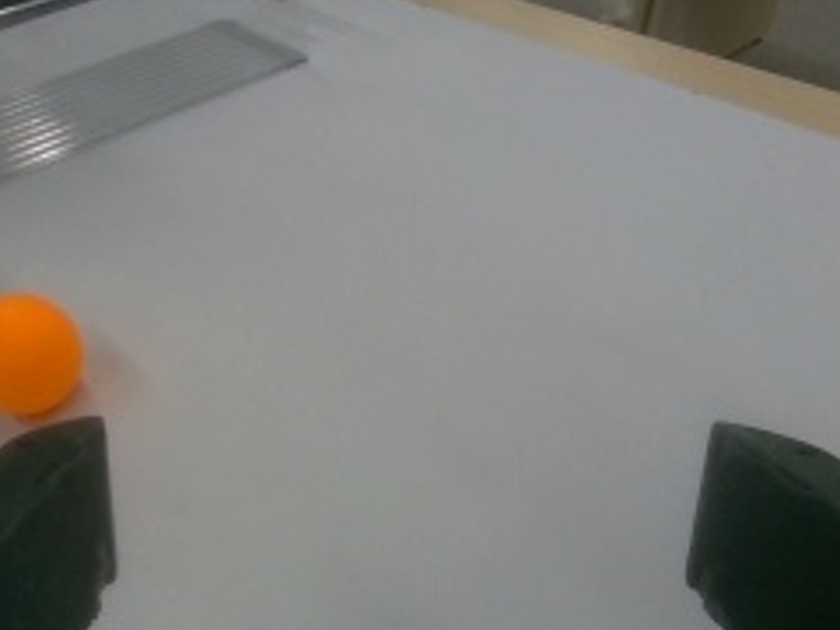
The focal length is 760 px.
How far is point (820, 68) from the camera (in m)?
1.79
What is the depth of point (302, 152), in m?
0.38
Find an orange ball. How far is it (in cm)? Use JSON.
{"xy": [19, 344], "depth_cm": 23.8}
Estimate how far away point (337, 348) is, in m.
0.28
